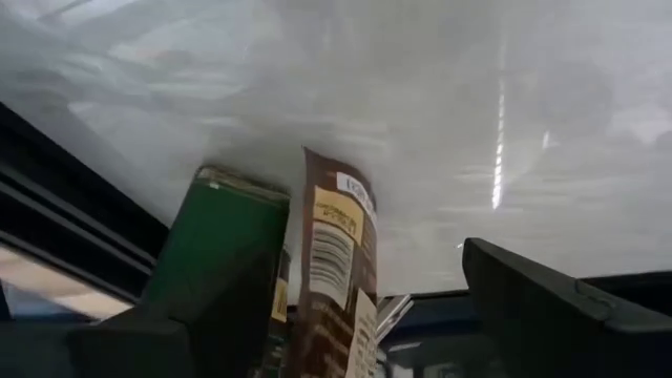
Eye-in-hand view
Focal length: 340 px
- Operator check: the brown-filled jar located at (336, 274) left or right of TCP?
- From what I can see, left.
